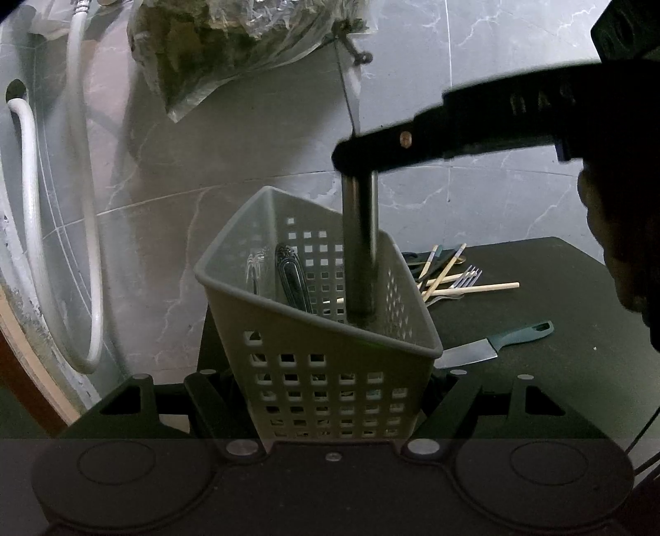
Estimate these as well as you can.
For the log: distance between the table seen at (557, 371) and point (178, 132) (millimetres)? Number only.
513

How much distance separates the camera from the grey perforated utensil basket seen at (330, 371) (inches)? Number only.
3.8

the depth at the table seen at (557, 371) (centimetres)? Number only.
24.6

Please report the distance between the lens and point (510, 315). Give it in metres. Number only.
0.331

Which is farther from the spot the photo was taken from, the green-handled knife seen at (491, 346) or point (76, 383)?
point (76, 383)

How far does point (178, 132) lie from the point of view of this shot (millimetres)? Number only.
319

